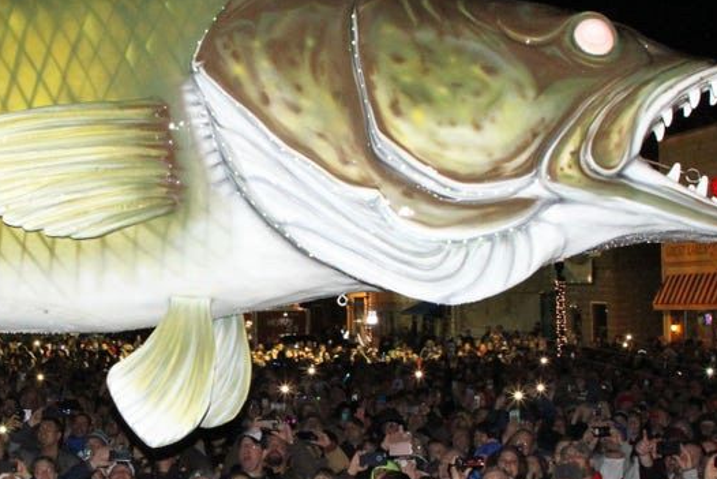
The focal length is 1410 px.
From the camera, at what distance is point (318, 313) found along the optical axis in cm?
5360

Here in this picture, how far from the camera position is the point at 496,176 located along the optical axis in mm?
3212

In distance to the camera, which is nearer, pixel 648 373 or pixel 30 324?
pixel 30 324

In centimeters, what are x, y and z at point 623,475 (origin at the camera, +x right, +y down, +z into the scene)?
(177, 158, 967)

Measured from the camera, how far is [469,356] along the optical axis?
23.3 meters

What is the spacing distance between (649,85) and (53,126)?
4.36 ft

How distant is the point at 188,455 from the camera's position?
31.0 ft

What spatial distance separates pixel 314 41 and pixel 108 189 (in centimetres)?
59

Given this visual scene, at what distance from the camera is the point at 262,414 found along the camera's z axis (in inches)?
493

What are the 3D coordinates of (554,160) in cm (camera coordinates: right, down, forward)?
(43, -17, 322)

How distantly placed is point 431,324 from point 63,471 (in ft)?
106

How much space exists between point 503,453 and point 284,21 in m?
5.43

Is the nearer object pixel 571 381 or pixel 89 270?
pixel 89 270

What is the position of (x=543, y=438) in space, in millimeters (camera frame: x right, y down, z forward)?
(1469, 1597, 11490)

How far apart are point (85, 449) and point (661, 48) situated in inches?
293

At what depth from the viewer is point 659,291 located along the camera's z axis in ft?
118

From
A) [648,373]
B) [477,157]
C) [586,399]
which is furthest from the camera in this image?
[648,373]

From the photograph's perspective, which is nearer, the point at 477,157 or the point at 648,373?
the point at 477,157

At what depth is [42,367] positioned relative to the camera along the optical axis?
19.4 m

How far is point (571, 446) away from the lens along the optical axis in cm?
917

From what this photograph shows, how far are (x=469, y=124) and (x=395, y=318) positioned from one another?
39.9m

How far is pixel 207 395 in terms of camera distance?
347 cm

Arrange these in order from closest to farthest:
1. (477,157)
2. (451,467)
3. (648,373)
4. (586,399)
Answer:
(477,157) → (451,467) → (586,399) → (648,373)
